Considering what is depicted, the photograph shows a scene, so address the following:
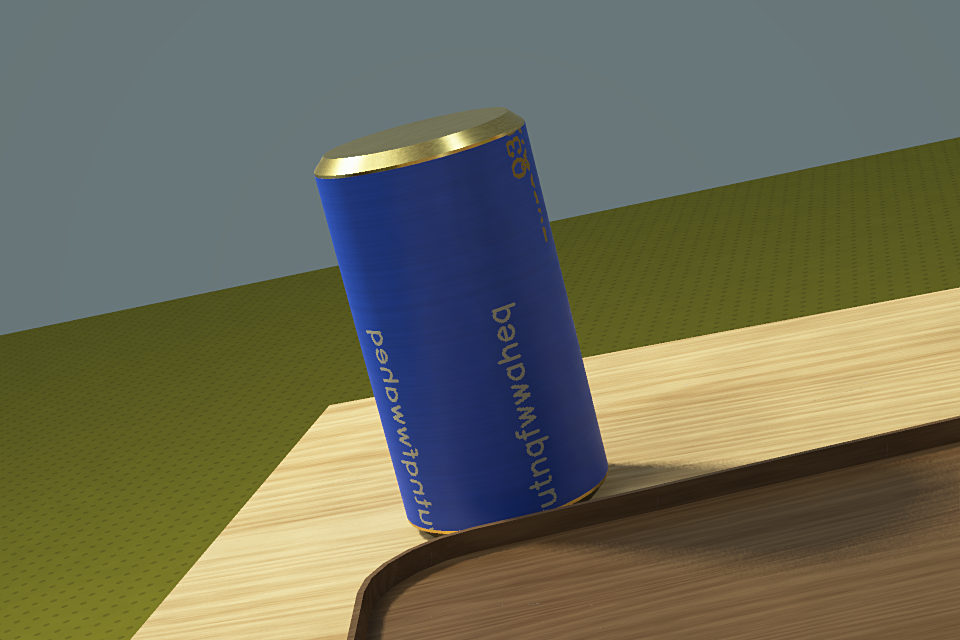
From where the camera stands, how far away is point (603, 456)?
0.568 m

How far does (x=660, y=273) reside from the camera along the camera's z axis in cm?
420.3

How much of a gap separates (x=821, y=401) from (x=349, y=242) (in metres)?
0.171

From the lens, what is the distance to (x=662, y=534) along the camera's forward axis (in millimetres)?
511

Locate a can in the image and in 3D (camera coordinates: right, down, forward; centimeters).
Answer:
(463, 319), at (-0.5, 0.0, 53.1)

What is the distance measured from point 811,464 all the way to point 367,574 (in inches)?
5.37

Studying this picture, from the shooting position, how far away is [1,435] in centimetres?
426.1

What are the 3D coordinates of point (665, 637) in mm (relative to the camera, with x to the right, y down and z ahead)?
(45, 78, 444)

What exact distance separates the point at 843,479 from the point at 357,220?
159 millimetres

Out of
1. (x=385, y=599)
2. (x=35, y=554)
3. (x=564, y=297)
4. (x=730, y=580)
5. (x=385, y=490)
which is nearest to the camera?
(x=730, y=580)

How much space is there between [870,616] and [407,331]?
170mm

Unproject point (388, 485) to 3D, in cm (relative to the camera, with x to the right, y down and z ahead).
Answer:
(-3.2, 5.7, 62.8)

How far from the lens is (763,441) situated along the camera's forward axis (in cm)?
57.6

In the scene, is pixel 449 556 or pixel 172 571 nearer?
pixel 449 556

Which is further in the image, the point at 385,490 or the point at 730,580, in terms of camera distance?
the point at 385,490

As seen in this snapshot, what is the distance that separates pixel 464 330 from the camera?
0.532 m

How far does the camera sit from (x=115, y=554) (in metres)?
3.149

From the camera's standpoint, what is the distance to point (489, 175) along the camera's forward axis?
1.732 ft
